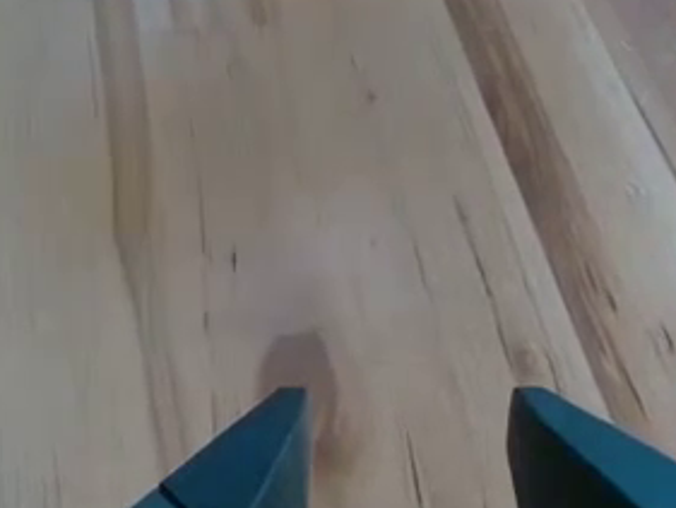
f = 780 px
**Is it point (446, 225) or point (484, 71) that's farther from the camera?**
point (484, 71)

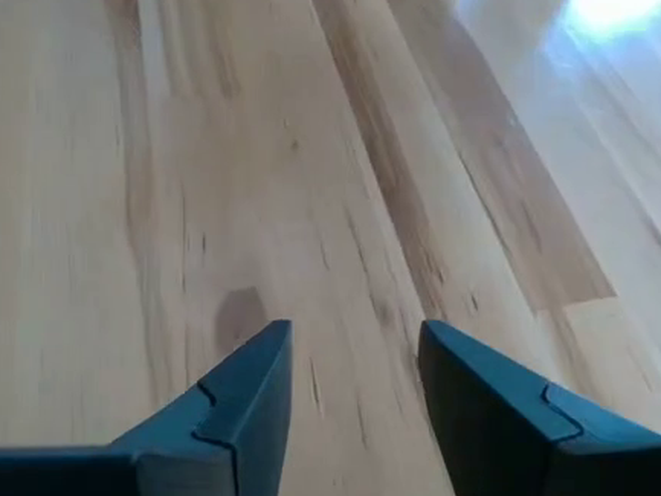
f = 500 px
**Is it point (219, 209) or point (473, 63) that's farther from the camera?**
point (473, 63)

